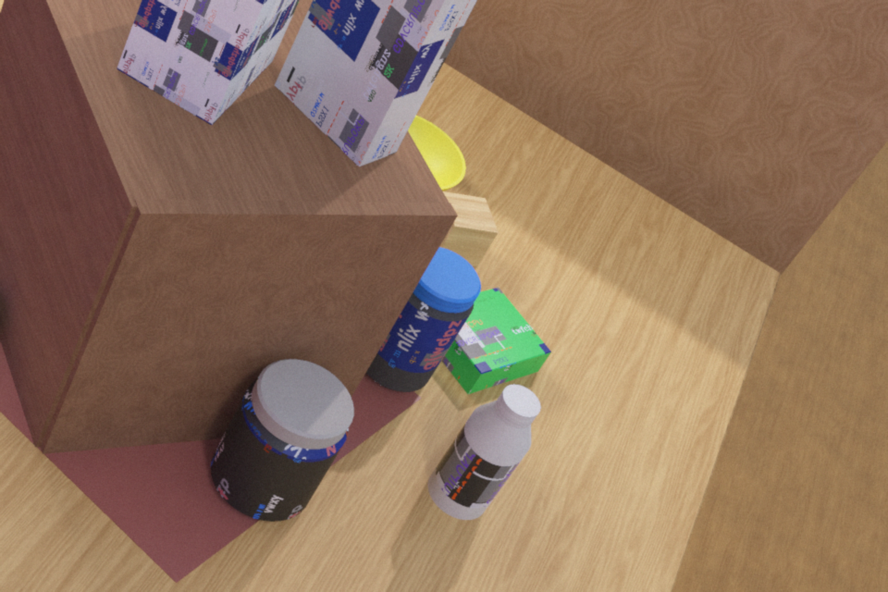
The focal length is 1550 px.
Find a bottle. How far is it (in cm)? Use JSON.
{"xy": [485, 454], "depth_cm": 111.6}
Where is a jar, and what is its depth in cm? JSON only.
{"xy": [282, 440], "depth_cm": 102.3}
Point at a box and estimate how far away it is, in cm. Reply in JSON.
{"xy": [494, 345], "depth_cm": 127.6}
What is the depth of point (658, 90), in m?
1.60
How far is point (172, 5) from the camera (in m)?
0.94
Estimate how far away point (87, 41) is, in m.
0.99
